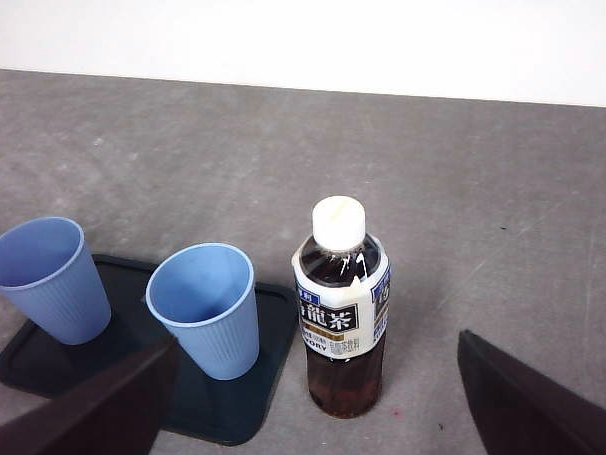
right of the claw: the tray at pixel <231, 409>?
Options: Yes | No
=> No
Is it a move to the right to line the TCP up with the dark oolong tea bottle at pixel <340, 321>?
Options: No | Yes
=> Yes
In the camera on the hand, the tray at pixel <231, 409> is how much up or down from the gripper center line?
Options: 202 mm down | 202 mm up
=> 202 mm down
if the hand moves 92 mm straight ahead, does it still fall short of the dark oolong tea bottle at pixel <340, 321>
Options: Yes | No
=> Yes
